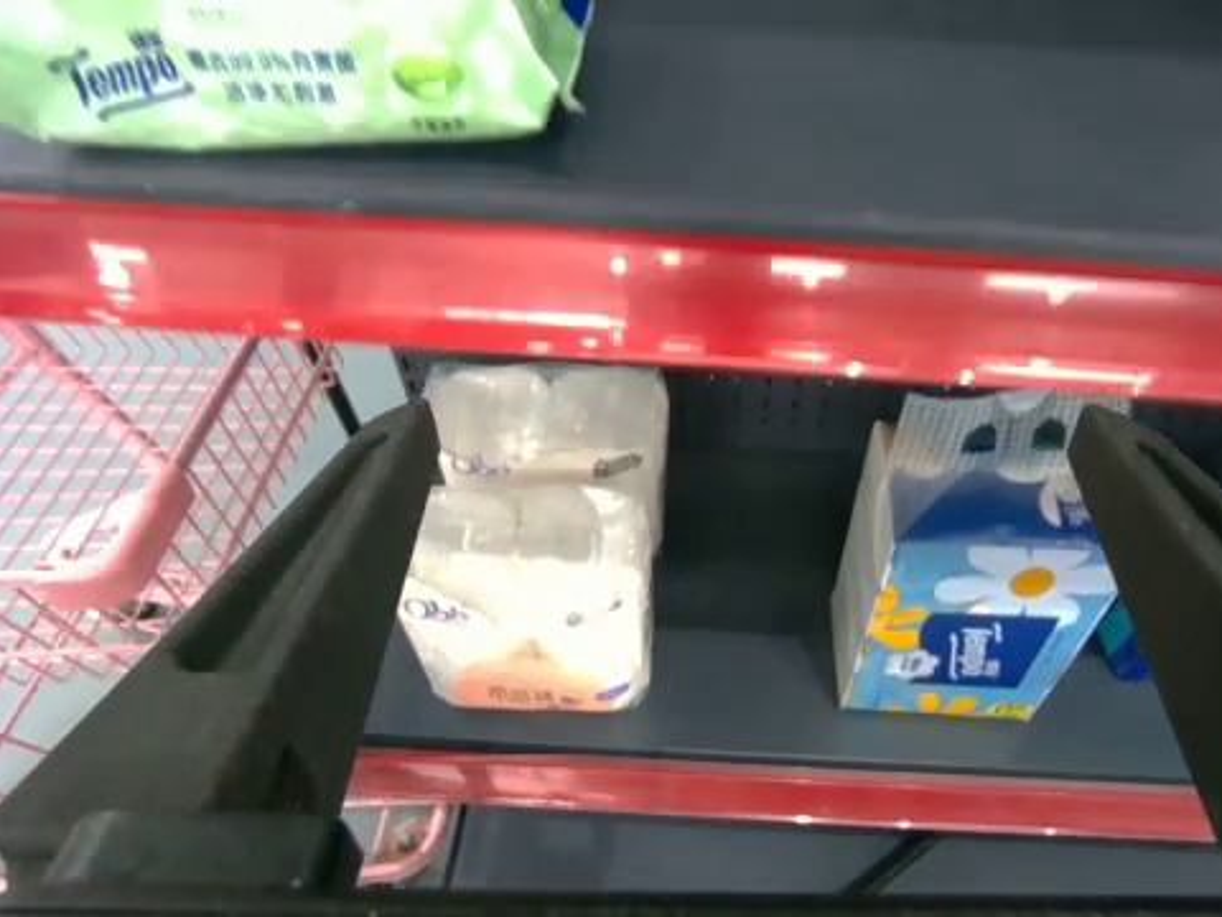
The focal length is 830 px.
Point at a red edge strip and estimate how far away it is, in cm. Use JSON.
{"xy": [640, 268], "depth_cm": 25.0}
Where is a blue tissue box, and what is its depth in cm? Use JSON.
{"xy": [986, 599], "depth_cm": 47.7}
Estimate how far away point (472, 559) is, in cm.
48.7
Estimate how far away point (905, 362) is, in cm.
25.4
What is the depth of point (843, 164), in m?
0.27
